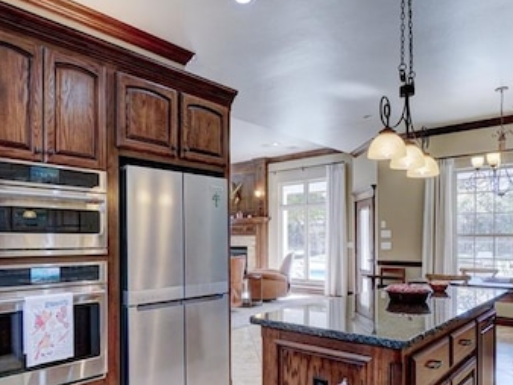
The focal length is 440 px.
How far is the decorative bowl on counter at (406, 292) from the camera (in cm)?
246.1
